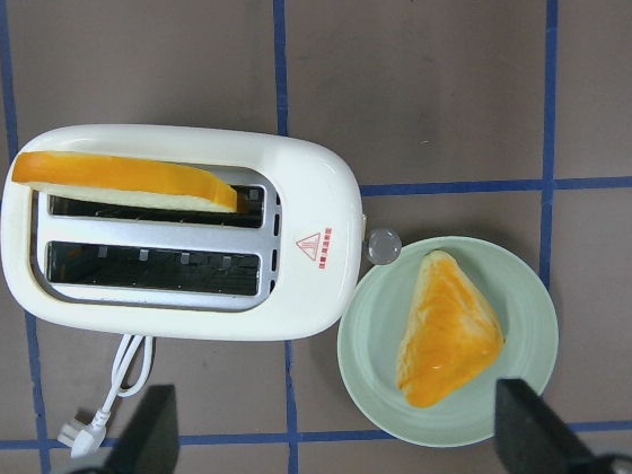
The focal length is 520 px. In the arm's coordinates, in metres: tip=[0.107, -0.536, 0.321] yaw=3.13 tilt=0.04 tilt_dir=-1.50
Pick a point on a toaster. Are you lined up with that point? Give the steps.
Toaster: pixel (266, 271)
Spot straight below the gripper: (314, 279)
Error right in the image ≈ -0.029 m
Error up in the image ≈ 0.005 m
Image right, in the arm's axes = (cos(yaw), sin(yaw)) = (cos(3.13), sin(3.13)) = (-1.000, 0.012)
Image up, in the arm's axes = (-sin(yaw), cos(yaw)) = (-0.012, -1.000)
Move = error right × image right + error up × image up = -0.029 × (-1.000, 0.012) + 0.005 × (-0.012, -1.000) = (0.029, -0.005) m
Goal = tip + move = (0.107, -0.536) + (0.029, -0.005) = (0.136, -0.541) m
Length of the move = √(0.029² + (-0.005)²) = 0.029 m
Lined up (within 0.02 m)? 0.029 ≥ 0.02, so no
